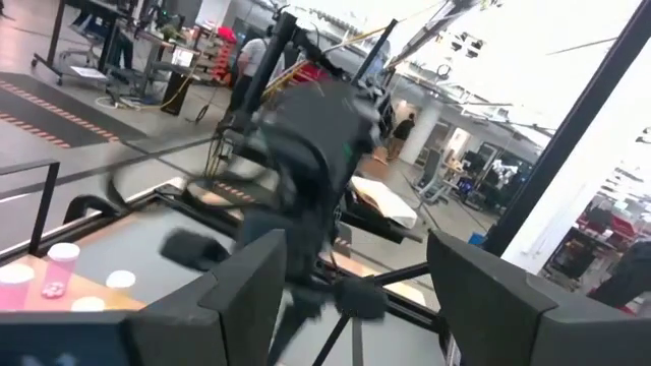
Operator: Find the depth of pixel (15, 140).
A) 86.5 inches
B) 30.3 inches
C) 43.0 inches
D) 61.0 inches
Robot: A) 86.5 inches
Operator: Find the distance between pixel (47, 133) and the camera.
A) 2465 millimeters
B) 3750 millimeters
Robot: A) 2465 millimeters
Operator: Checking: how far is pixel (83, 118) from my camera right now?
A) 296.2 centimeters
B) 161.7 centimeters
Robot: A) 296.2 centimeters
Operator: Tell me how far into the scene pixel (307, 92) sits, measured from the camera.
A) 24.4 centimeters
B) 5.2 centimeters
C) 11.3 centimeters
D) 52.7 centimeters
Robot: A) 24.4 centimeters
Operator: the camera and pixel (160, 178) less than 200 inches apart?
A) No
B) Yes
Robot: B) Yes
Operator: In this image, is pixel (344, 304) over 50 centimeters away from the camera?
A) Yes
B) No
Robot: B) No
